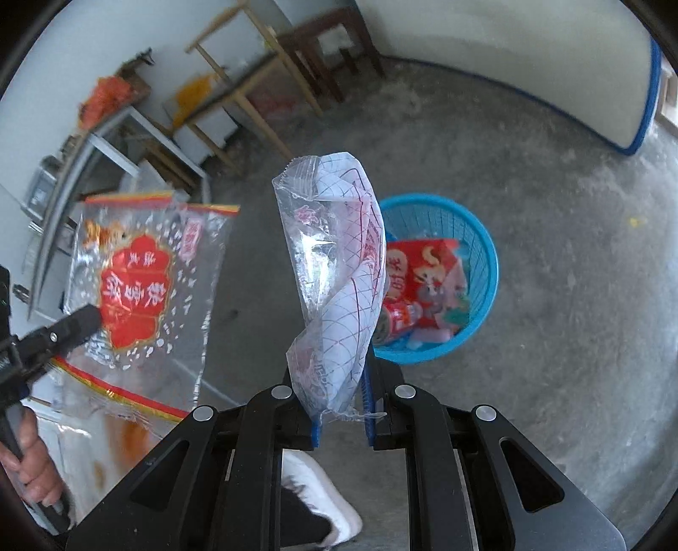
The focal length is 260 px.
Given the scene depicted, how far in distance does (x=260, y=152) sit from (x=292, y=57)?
0.491 meters

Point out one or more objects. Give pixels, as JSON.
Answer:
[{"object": "white shoe", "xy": [322, 500]}]

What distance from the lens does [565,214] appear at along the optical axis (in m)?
0.438

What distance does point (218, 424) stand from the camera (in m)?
0.063

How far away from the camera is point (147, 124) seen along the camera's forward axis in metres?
0.848

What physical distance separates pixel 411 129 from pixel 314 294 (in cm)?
86.2

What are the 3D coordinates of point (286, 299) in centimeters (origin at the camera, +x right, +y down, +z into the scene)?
(-15.6, 5.4, 68.4)

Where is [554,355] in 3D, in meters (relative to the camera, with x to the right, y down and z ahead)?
(0.397, 0.145, 0.364)

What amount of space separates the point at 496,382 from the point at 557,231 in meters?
0.361

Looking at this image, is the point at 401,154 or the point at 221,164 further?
the point at 221,164

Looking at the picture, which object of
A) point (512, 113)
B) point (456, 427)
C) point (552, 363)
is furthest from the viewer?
point (512, 113)

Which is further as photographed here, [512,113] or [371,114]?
[371,114]

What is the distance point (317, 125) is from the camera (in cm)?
99.1

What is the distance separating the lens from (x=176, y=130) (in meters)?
1.221

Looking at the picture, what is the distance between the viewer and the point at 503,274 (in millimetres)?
470

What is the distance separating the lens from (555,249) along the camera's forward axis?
42.9 cm

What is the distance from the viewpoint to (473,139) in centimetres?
62.7

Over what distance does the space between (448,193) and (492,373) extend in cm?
43.2
